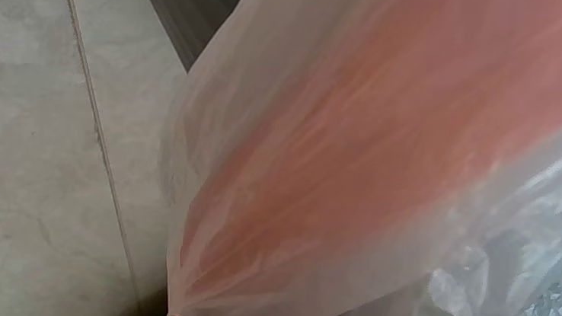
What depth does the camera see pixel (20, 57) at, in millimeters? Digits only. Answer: 339
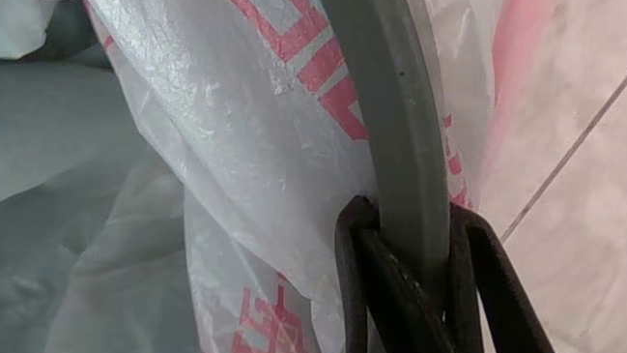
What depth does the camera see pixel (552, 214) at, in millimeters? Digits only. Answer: 373
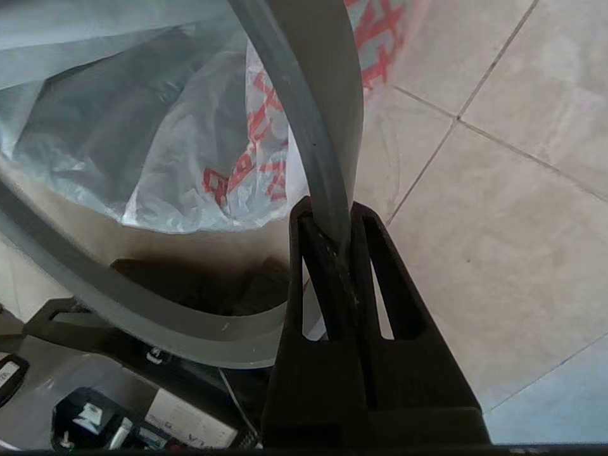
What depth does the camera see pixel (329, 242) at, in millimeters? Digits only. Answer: 109
